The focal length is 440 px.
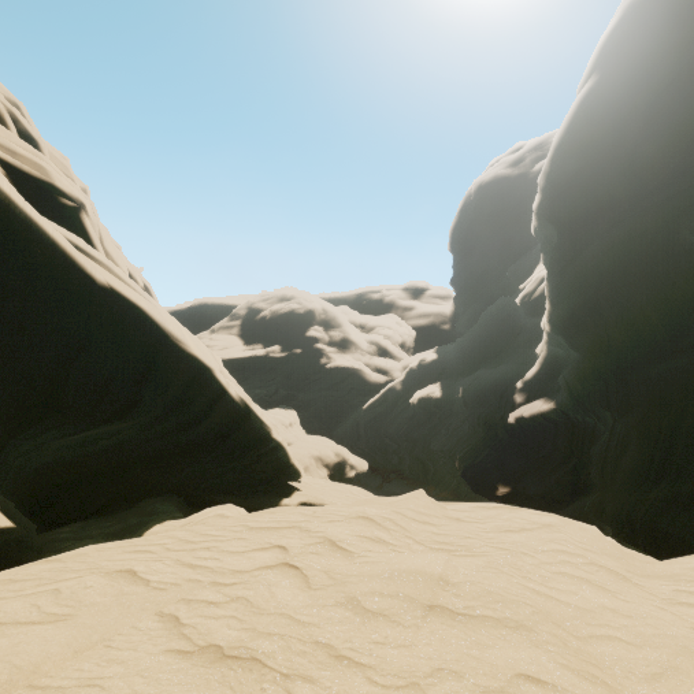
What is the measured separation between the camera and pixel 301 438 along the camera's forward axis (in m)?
49.1

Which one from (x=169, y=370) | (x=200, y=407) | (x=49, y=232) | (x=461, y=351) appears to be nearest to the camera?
(x=49, y=232)

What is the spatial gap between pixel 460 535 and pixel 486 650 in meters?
2.00

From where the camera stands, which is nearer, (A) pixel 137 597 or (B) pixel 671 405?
(A) pixel 137 597

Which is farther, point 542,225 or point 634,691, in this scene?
point 542,225

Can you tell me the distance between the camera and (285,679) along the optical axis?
235cm

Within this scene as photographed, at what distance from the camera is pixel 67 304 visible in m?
9.77

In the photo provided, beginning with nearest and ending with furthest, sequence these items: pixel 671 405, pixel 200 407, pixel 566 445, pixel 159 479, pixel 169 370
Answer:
pixel 169 370
pixel 200 407
pixel 159 479
pixel 671 405
pixel 566 445

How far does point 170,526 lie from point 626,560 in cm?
875

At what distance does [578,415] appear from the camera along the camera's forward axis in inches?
1140

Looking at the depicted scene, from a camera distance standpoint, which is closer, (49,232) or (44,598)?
(44,598)

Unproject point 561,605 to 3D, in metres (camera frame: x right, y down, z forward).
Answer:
(1.87, 2.25, 3.64)

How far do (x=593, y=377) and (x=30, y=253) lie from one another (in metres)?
26.0

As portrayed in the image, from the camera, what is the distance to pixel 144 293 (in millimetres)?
11472

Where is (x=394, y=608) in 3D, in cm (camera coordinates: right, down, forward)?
(37, 196, 322)

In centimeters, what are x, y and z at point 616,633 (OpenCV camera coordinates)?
(220, 233, 337)

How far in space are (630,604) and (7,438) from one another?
38.5ft

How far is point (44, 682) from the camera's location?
2219 mm

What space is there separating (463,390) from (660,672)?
1826 inches

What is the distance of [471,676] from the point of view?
2566 millimetres

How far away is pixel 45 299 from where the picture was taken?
9379 mm

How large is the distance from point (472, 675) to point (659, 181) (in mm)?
27452

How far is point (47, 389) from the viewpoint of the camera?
979 cm
